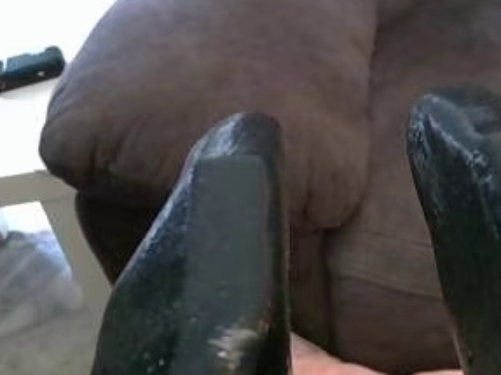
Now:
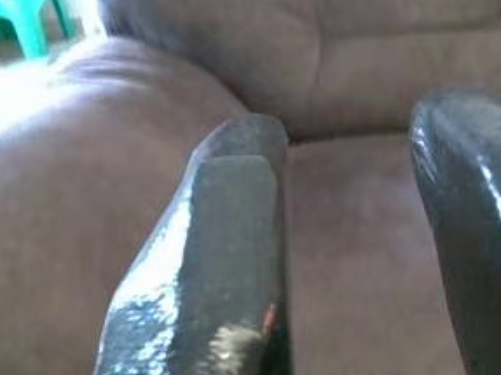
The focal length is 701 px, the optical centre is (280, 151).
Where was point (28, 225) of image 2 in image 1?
[254, 47]
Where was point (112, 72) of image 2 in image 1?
out of view
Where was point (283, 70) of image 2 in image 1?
out of view
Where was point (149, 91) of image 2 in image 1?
out of view
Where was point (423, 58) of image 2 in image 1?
out of view
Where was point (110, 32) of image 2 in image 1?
out of view
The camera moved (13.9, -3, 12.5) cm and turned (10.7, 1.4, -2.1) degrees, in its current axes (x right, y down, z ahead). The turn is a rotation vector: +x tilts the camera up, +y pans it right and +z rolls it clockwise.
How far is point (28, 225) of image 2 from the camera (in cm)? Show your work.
Match in image 1: (254, 47)
Lens distortion: small
With the camera's turn undone = (254, 47) rotated by (-10.7, -1.4, 2.1) degrees = (239, 177)
Shift in x = 239 − 28 = 211 px
Pixels from centre = 239 − 280 = -41 px
Depth = (focal length × move right − pixels from centre × move ahead) ÷ shift = (701 × 13.9 − (-41) × 12.5) ÷ 211 = (9743.9 − (-512.5)) ÷ 211 = 10256.4 ÷ 211 = 48.6 cm
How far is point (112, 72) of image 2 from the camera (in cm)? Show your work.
Match in image 1: out of view, so can't triangulate
Depth ≈ 79.1 cm
